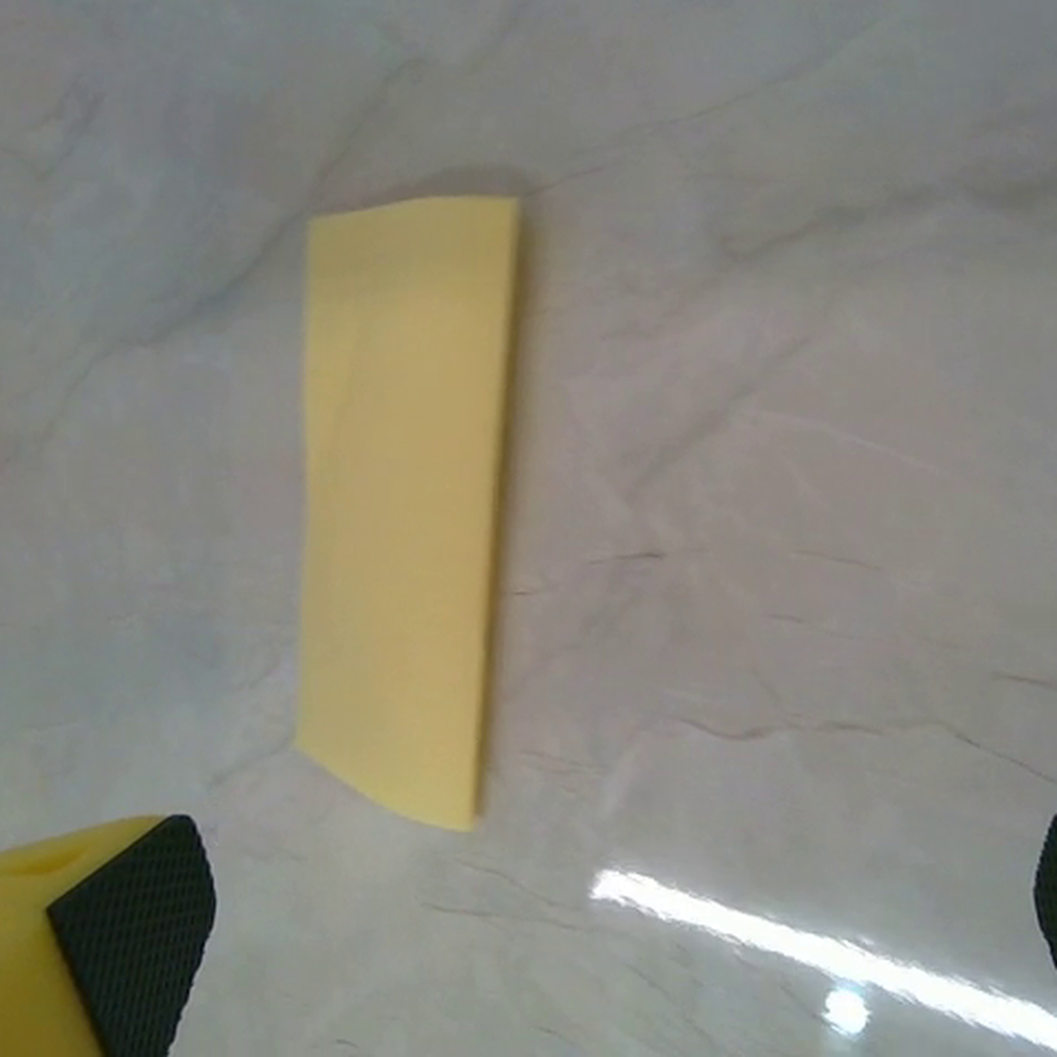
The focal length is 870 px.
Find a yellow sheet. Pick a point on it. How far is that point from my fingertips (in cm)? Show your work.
Where the fingertips would meet: pixel (622, 858), depth: about 9.3 cm
Yellow sheet: pixel (410, 280), depth: about 28.7 cm
Forward = object depth - fingertip depth = 28.7 - 9.3 = 19.4 cm
Right of the fingertips: about -6.7 cm
Down from the fingertips: about -11.8 cm
Distance = sqrt(forward^2 + right^2 + down^2) = sqrt(19.4^2 + (-6.7)^2 + (-11.8)^2) = 23.7 cm
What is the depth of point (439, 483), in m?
0.282
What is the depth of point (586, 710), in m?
0.252
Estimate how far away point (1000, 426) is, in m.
0.191
